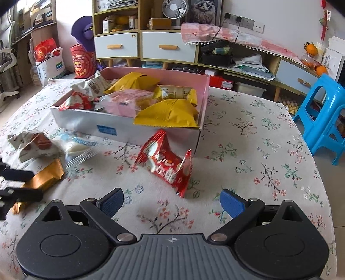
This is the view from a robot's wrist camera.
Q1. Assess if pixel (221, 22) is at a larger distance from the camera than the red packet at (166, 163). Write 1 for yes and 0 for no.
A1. 1

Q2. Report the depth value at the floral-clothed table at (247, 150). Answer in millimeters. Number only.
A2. 225

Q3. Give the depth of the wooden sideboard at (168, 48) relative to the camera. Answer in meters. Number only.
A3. 0.877

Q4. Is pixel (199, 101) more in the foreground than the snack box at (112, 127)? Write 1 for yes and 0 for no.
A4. 0

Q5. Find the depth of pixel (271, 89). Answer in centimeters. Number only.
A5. 96.1

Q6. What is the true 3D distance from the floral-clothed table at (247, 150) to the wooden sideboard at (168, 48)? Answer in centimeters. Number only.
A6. 94.2

